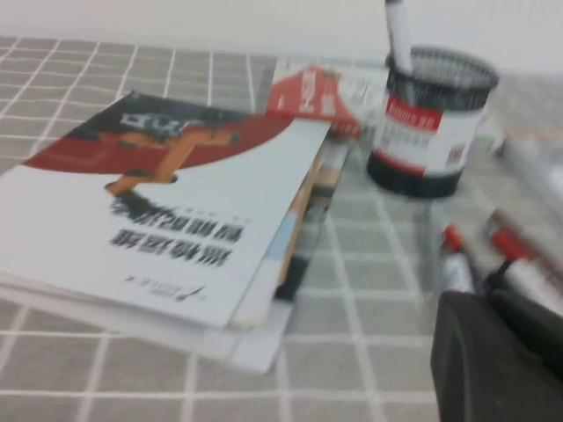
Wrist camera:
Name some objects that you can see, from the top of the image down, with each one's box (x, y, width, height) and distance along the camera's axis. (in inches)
1. white marker: [385, 0, 30, 106], 17.0 in
2. black mesh pen holder: [368, 47, 131, 151], 16.0 in
3. red and white box: [266, 59, 122, 79], 23.6 in
4. white and red book: [0, 92, 329, 236], 14.9 in

